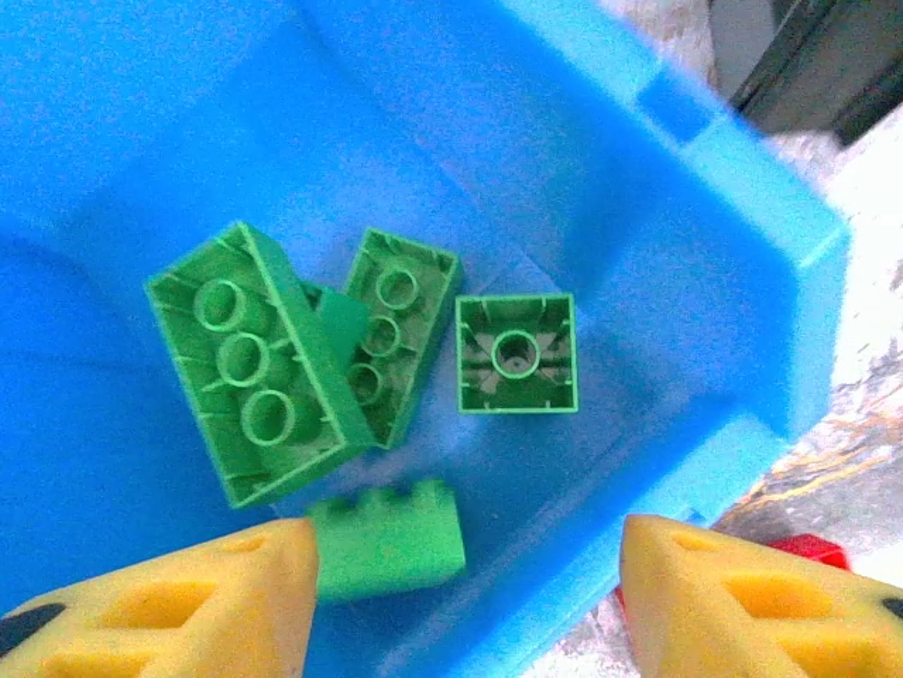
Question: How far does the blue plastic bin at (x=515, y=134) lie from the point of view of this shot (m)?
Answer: 0.128 m

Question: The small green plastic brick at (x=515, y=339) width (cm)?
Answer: 3.2 cm

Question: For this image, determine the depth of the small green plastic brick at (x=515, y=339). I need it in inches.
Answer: 5.8 in

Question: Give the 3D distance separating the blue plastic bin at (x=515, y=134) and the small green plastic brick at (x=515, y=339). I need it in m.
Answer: 0.052 m

